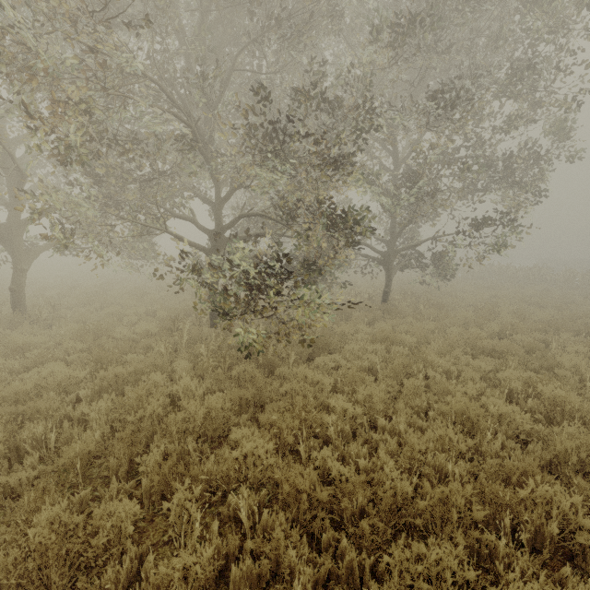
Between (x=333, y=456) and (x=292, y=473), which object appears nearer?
(x=292, y=473)

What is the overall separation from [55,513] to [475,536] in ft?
14.1

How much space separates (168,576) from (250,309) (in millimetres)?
4219

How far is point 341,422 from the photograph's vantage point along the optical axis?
4.79 m

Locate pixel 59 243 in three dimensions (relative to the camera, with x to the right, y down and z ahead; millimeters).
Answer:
(-5673, -1232, 7105)

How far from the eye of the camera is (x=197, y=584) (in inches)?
101

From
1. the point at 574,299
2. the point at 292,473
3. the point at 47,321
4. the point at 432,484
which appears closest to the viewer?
the point at 292,473

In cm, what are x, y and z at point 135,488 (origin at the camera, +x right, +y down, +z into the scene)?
(-200, 243, 371)

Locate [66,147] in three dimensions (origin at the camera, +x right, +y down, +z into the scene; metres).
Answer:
(-4.04, -2.60, 5.22)

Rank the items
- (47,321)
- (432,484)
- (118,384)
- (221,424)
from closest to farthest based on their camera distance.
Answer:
1. (432,484)
2. (221,424)
3. (118,384)
4. (47,321)

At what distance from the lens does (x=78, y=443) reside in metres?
3.76

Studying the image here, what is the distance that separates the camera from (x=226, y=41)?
8641 mm

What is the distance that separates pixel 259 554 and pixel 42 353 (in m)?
6.77

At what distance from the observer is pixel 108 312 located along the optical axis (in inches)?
422

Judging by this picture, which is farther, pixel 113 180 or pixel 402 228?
pixel 402 228

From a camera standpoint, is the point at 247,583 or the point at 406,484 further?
the point at 406,484

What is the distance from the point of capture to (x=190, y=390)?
588 centimetres

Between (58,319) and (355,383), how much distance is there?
980 centimetres

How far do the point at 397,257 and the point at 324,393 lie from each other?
10461mm

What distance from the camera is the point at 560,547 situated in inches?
127

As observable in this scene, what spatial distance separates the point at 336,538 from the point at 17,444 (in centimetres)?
455

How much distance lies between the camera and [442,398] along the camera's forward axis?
584 cm

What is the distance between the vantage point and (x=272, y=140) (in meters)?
6.42
